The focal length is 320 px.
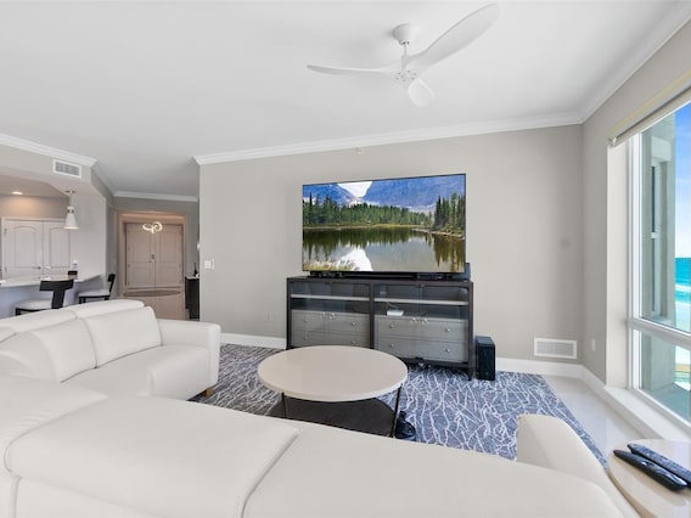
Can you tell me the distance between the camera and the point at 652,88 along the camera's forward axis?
2240mm

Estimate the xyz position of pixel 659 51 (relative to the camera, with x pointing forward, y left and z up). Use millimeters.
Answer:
(2161, -2021, 1338)

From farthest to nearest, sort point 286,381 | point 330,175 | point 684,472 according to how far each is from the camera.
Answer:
1. point 330,175
2. point 286,381
3. point 684,472

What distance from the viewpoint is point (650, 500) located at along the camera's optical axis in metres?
0.91

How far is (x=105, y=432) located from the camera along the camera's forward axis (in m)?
0.70

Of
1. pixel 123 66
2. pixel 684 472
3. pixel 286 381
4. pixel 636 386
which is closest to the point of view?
pixel 684 472

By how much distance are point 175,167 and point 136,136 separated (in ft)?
4.42

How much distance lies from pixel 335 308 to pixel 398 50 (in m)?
2.49

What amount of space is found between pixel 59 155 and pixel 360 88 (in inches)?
169

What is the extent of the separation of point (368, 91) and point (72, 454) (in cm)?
289

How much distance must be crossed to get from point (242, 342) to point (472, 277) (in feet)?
9.97

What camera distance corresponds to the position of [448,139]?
360 centimetres

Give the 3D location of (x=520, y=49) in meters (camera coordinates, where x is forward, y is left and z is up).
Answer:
(2.23, -1.18, 1.43)

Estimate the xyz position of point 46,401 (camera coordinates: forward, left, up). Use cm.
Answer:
(84, 82, -39)

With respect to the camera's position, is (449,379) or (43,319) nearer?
(43,319)

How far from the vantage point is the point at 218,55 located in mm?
2208

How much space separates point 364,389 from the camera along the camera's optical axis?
183cm

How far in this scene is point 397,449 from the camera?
0.73m

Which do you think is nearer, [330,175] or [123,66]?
[123,66]

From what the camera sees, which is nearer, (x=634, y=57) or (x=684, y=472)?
(x=684, y=472)

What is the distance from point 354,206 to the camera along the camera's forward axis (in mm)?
3715

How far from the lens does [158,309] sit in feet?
22.4

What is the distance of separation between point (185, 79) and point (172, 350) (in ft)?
7.12
